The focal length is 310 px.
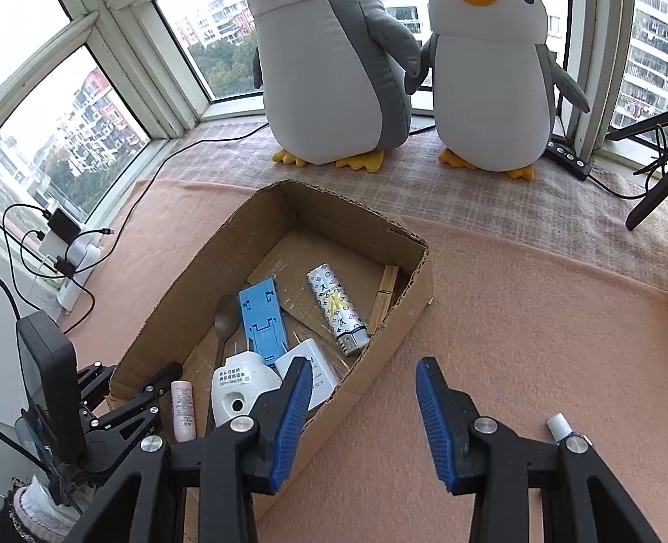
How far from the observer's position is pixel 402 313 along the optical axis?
0.19m

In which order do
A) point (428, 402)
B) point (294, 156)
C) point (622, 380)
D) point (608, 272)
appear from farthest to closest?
point (294, 156), point (608, 272), point (622, 380), point (428, 402)

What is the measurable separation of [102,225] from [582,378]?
751 millimetres

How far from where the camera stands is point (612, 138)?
0.23 metres

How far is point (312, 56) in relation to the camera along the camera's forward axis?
9.94 inches

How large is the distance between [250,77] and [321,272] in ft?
1.48

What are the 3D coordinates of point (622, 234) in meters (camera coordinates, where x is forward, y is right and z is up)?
(0.207, 0.279, 0.041)

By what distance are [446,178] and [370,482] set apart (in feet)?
0.95

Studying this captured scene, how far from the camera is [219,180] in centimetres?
42.8

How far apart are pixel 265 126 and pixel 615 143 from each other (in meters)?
0.52

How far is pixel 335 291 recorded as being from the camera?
247 millimetres

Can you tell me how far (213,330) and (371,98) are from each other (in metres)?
0.28

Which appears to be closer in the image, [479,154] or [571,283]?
[571,283]

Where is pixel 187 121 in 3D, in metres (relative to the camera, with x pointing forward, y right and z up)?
(0.564, -0.321, 0.322)

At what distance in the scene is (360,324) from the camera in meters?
0.23

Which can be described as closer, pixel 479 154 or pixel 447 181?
pixel 479 154

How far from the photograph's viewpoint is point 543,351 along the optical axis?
190 mm

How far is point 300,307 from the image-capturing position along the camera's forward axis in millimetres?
264

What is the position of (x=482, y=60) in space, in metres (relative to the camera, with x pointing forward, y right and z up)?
(0.195, 0.118, 0.180)

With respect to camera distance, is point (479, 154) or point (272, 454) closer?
point (272, 454)

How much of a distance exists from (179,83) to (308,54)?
0.41 m

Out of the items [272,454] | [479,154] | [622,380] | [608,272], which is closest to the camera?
[272,454]

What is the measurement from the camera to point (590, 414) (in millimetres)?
152
